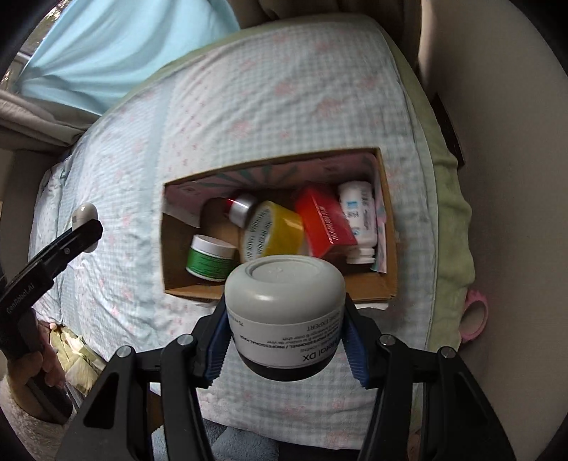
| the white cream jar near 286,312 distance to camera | 74 mm |
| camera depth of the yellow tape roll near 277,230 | 257 mm |
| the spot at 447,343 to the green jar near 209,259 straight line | 410 mm |
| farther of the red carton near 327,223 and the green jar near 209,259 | the green jar |
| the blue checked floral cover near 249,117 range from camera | 376 mm |
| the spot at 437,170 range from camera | 277 mm |
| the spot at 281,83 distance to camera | 361 mm |
